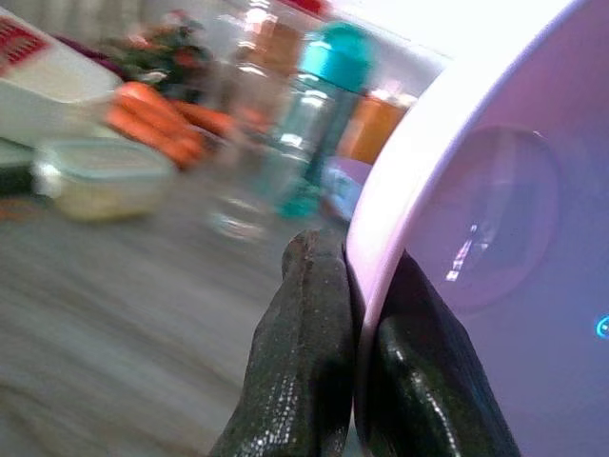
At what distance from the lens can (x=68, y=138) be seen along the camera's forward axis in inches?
11.75

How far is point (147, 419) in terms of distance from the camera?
17.8cm

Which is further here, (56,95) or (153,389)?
(56,95)

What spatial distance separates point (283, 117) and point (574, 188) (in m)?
0.243

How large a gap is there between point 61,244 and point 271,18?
47.0 centimetres

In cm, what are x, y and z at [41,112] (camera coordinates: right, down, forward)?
(-20.0, -8.4, 29.0)

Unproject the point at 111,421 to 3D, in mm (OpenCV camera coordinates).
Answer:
(-87, 89, 171)

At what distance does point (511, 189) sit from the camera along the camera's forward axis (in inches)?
4.95

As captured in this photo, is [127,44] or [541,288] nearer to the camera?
[541,288]

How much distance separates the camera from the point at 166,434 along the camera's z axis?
175 millimetres

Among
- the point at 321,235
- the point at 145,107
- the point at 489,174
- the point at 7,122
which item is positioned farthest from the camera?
the point at 145,107

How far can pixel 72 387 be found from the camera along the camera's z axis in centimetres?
17.7

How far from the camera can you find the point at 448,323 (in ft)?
0.205

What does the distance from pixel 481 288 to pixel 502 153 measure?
0.049 m

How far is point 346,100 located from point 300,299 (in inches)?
14.15

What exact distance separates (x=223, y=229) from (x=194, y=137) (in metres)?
0.169

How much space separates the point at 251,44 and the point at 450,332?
1.992 ft

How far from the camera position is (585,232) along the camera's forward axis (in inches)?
5.29

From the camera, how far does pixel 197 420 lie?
0.186 m

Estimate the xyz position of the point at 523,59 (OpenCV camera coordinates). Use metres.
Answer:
(0.032, -0.024, 0.056)

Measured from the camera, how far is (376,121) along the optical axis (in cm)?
55.1

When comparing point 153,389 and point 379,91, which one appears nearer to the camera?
point 153,389

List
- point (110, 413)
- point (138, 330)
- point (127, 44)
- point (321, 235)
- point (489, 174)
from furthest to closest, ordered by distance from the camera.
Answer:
point (127, 44) > point (138, 330) > point (110, 413) > point (489, 174) > point (321, 235)
